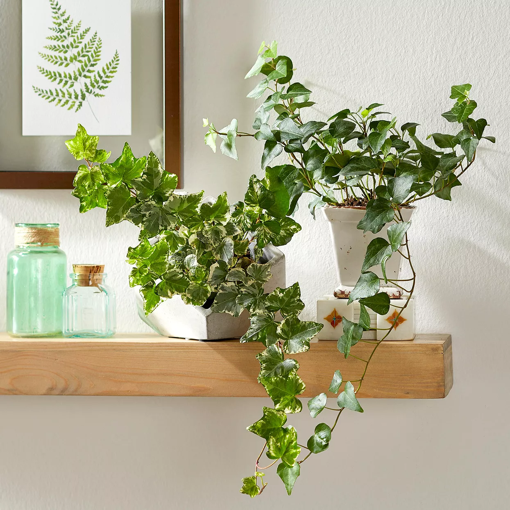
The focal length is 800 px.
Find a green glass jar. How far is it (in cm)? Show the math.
Location: (36, 281)
Endpoints: (34, 335), (38, 224)
Span in the image = sqrt((38 - 34)^2 + (335 - 224)^2) = 111 px
Physical span ≈ 14.5 cm
Distance from the camera = focal length * physical span / span in the image = 800 * 14.5 / 111 = 104.5 cm
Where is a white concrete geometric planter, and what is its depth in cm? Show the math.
Location: (204, 317)
Endpoints: (157, 332), (284, 278)
Span in the image = sqrt((284 - 157)^2 + (332 - 278)^2) = 138 px
Physical span ≈ 17.1 cm
Distance from the camera = focal length * physical span / span in the image = 800 * 17.1 / 138 = 99.1 cm
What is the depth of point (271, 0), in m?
1.106
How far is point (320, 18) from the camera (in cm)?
110.2
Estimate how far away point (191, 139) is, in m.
1.114
